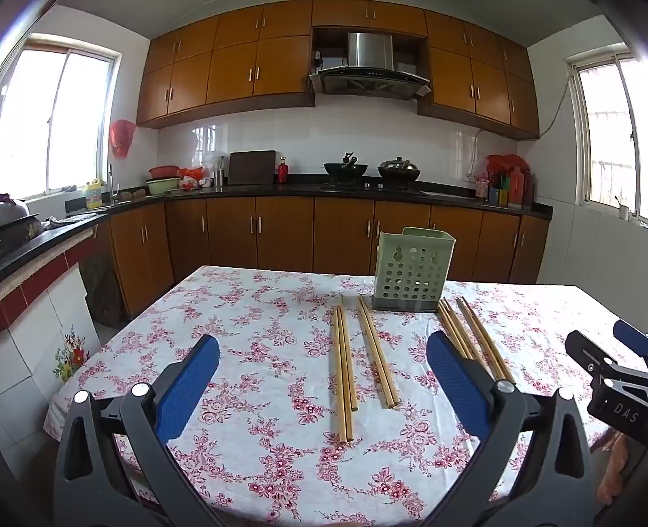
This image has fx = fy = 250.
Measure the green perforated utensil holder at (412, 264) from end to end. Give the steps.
Actual size: about 15.4 cm
Edges: (409, 311), (418, 227)
Apparent size = sqrt((418 - 409)^2 + (311 - 227)^2) = 84 px
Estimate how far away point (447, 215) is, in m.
1.477
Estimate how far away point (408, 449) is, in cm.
18.0
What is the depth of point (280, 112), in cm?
182.7
